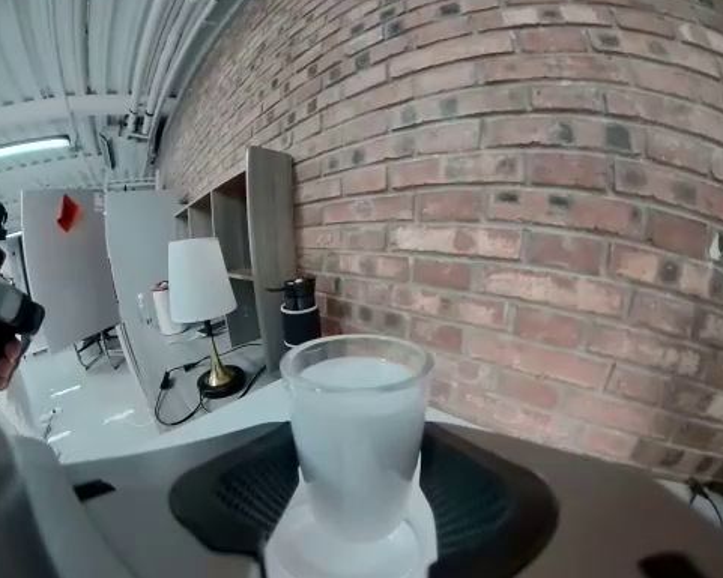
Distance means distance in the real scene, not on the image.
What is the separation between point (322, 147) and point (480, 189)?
38.5 centimetres

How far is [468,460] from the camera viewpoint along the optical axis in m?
0.056

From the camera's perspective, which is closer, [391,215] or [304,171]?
[391,215]

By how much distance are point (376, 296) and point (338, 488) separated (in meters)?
0.431

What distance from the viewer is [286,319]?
49.5 centimetres

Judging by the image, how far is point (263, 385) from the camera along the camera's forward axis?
538 mm

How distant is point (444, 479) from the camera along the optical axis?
64 mm

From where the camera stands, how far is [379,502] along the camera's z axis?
0.066 metres

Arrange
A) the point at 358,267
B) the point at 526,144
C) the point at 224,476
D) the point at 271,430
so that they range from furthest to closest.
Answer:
the point at 358,267 → the point at 526,144 → the point at 271,430 → the point at 224,476

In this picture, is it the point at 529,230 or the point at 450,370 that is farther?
the point at 450,370

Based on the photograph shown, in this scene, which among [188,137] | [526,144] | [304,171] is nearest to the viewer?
[526,144]

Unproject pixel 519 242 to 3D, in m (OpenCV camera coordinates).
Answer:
(0.237, -0.075, 0.305)

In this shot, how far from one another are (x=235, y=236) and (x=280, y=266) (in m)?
0.277

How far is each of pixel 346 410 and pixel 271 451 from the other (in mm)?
36

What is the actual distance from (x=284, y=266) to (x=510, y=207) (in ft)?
1.756

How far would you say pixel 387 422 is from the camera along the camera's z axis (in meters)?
0.062

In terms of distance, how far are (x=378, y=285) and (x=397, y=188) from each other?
0.654 feet

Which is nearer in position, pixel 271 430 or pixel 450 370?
pixel 271 430

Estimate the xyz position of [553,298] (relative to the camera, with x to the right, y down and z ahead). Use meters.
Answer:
(0.287, 0.007, 0.282)

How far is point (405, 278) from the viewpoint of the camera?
0.440m

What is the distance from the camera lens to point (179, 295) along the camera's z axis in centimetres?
41.1

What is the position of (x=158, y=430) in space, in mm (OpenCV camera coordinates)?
(-448, 298, 337)

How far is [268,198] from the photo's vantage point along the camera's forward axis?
542mm
